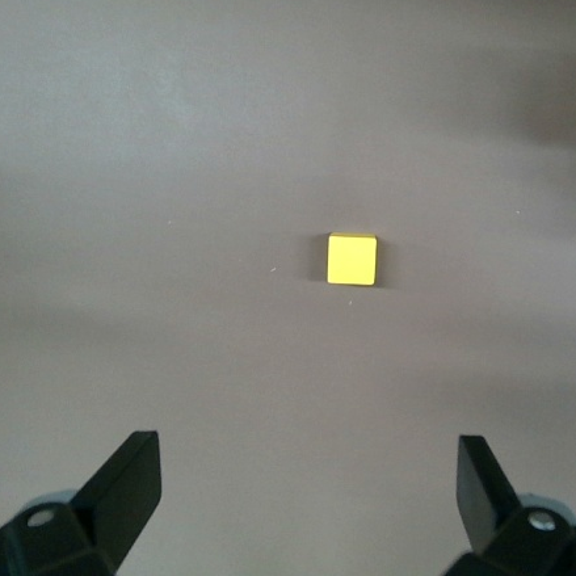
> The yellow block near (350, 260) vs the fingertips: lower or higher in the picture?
Higher.
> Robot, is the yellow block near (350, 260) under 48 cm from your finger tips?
Yes.
